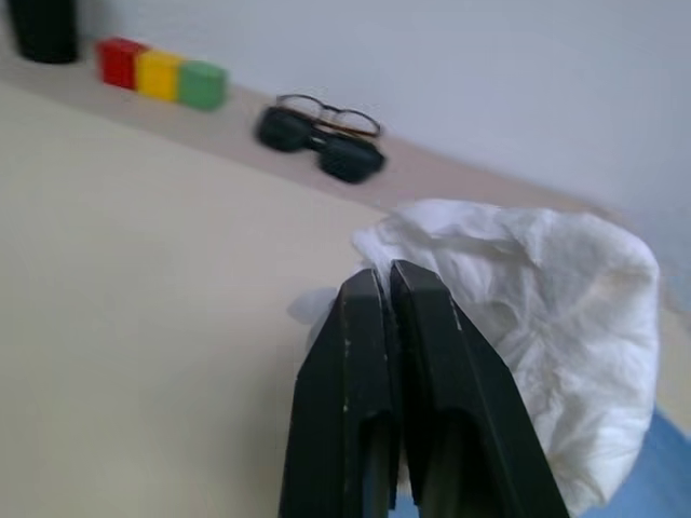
Seen from the camera, the crumpled white tissue at pixel <540, 312> lies at a depth of 3.5 inches.
The point at <435, 287> has a depth from the camera of 3.0 inches.
Checking the point at <407, 362> against the point at <370, 163>, the farther from the camera turns out to be the point at <370, 163>.
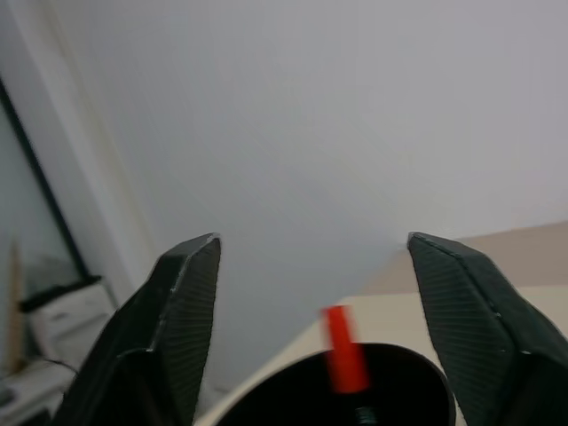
Seen from the camera, the red-capped marker at pixel <345, 351> lies at a depth of 6.7 inches.
The point at <257, 39> has a depth from the camera of 29.8 inches.
Checking the point at <485, 268> against the point at <243, 24>, the farther from the camera turns out to be the point at <243, 24>.
